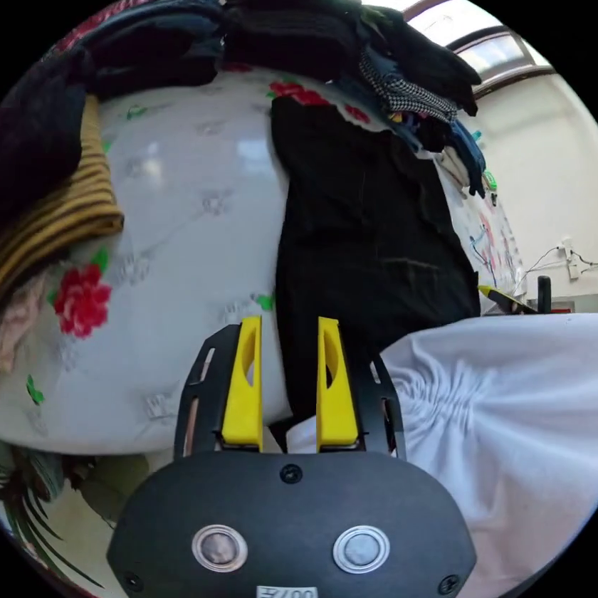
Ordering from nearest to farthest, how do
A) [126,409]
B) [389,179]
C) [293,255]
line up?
1. [126,409]
2. [293,255]
3. [389,179]

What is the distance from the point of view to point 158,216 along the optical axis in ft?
0.679

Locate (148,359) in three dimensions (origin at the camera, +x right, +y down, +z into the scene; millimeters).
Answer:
(-167, 63, 176)

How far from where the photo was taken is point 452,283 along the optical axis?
16.83 inches

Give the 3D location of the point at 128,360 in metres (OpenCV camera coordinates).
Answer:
(-0.190, 0.064, 0.166)

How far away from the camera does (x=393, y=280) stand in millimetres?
333

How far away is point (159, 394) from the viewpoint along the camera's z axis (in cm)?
17.3

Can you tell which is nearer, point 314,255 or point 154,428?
point 154,428

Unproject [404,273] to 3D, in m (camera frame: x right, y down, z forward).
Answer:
(0.199, -0.052, 0.350)

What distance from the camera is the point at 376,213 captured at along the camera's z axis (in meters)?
0.350

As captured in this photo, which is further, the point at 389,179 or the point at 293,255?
the point at 389,179

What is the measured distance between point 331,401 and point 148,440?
0.243 m

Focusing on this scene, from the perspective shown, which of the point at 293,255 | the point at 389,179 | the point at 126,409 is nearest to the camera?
the point at 126,409

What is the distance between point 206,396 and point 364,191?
40.4 cm

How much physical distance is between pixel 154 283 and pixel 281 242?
17.0cm

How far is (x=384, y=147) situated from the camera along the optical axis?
0.407 meters

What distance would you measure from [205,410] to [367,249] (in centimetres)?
32.6

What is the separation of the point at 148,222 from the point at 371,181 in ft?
1.316

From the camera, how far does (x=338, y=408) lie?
0.222 feet

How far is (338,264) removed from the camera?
0.294 meters

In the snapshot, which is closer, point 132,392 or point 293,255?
point 132,392

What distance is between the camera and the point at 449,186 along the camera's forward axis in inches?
25.02

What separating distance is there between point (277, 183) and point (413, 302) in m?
0.314
